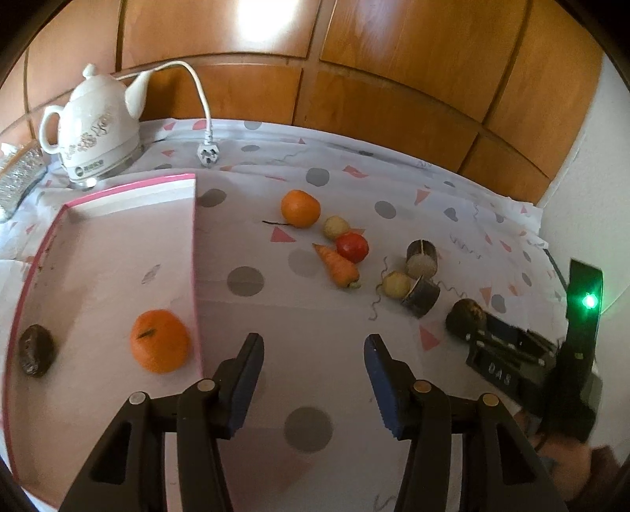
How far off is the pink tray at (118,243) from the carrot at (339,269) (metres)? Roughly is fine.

0.21m

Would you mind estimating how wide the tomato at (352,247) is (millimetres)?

31mm

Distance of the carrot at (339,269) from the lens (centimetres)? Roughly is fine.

20cm

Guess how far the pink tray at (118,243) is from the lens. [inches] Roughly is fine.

7in

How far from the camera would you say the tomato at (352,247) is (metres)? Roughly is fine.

0.22m

